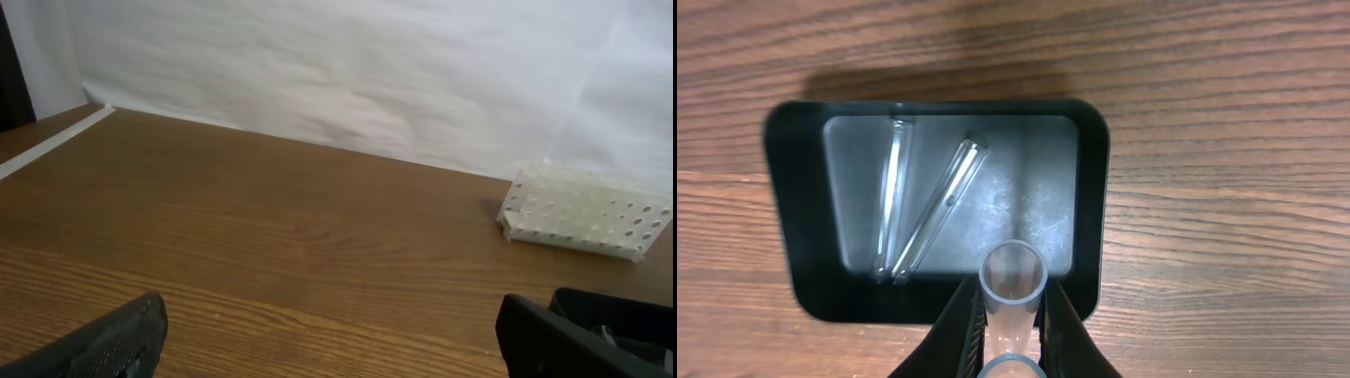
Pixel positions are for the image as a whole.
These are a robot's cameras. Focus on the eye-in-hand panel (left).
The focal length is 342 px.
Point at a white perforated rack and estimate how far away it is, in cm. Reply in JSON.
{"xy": [584, 213], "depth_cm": 42.7}
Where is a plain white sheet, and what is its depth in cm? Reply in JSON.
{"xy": [317, 63], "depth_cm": 56.4}
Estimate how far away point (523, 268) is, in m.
0.401
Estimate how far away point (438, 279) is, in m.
0.366
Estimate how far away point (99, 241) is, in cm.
34.9
